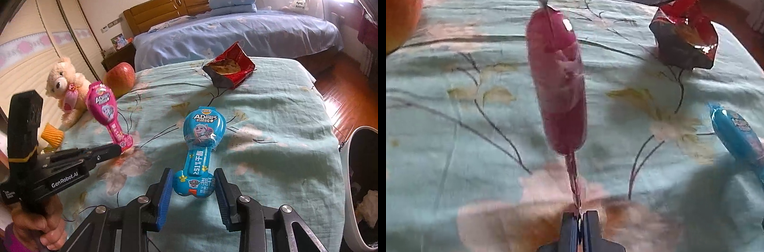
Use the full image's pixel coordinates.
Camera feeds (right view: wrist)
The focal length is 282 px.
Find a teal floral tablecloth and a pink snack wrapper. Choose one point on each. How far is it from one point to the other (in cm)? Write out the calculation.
Teal floral tablecloth: at (392, 156), depth ≈ 14.0 cm
Pink snack wrapper: at (559, 83), depth ≈ 9.3 cm
Difference across the image ≈ 10.7 cm
Depth difference = 14.0 − 9.3 = 4.7 cm
Distance = √(difference across the image² + depth difference²) = √(10.7² + 4.7²) = 11.7 cm
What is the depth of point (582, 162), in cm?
16.2
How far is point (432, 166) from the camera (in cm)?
14.2
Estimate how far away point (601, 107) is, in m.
0.193
